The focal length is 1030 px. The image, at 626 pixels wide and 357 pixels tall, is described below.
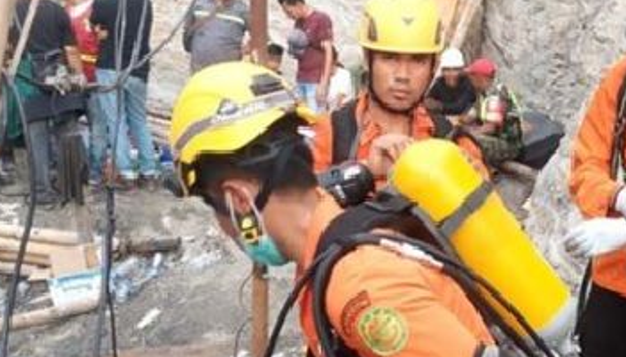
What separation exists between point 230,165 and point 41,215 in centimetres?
738

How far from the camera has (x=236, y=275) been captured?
337 inches

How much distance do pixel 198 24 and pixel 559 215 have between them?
4.20m

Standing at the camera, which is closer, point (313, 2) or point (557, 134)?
point (557, 134)

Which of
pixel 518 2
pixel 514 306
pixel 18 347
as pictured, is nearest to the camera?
pixel 514 306

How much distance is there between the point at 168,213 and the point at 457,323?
299 inches

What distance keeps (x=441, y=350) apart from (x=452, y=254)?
37 centimetres

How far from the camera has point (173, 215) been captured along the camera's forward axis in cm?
967

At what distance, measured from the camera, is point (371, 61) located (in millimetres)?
4441

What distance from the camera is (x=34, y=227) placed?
9263 mm

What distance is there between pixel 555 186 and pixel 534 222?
304mm

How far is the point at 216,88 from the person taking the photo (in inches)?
107

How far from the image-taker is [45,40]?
9.41 m

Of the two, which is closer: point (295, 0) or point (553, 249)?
point (553, 249)

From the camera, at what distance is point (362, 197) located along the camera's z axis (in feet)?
10.0

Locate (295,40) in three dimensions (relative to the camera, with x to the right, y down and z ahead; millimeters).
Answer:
(-188, -1496, 11299)

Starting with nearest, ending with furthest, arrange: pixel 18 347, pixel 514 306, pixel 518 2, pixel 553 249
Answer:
pixel 514 306 → pixel 553 249 → pixel 18 347 → pixel 518 2

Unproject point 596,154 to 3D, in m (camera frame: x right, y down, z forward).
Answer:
(1.12, -0.10, 4.03)

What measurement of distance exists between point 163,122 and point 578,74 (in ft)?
16.0

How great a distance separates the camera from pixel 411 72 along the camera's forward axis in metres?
4.39

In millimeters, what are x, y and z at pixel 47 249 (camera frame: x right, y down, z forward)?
(-2207, 590, 8677)

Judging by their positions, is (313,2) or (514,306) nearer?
(514,306)

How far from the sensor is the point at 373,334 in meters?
2.26
